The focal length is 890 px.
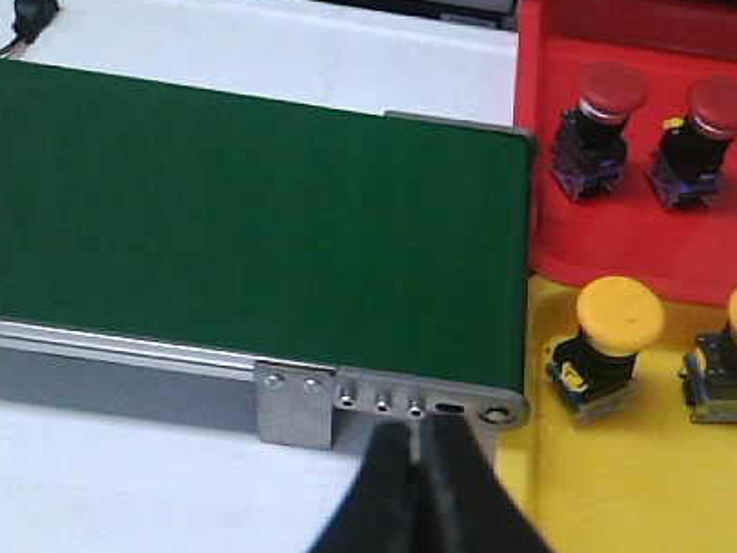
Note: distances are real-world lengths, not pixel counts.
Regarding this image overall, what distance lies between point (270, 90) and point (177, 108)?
0.408 feet

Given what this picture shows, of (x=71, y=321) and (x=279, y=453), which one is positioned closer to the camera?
(x=71, y=321)

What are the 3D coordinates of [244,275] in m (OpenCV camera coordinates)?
(-0.053, 0.000, 0.389)

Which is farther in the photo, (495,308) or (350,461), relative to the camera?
(350,461)

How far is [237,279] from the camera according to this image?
0.387 m

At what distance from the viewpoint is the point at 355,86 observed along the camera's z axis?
0.566m

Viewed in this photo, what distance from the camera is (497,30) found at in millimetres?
612

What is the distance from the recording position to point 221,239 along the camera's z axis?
1.310ft

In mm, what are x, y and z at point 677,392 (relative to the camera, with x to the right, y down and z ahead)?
(154, 57, 442)

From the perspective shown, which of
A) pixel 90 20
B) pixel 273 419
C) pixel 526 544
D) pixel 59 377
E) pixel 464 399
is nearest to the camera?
pixel 526 544

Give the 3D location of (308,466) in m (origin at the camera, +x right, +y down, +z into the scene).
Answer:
(-0.027, 0.087, 0.415)

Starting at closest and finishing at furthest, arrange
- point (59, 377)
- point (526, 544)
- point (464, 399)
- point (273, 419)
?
point (526, 544), point (464, 399), point (273, 419), point (59, 377)

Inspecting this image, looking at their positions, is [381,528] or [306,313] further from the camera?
[306,313]

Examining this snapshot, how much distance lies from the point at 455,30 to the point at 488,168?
0.207m

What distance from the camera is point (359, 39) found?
23.34 inches

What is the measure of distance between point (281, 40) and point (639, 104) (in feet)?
0.804

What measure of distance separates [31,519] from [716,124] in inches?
14.72

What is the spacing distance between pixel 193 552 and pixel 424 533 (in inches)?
12.65

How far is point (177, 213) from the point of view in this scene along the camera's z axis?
0.406 meters

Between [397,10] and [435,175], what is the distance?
0.231 metres

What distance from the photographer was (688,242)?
0.496 metres

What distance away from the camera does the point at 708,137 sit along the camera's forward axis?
1.526 feet

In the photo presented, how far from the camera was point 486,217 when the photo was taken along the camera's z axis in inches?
16.39
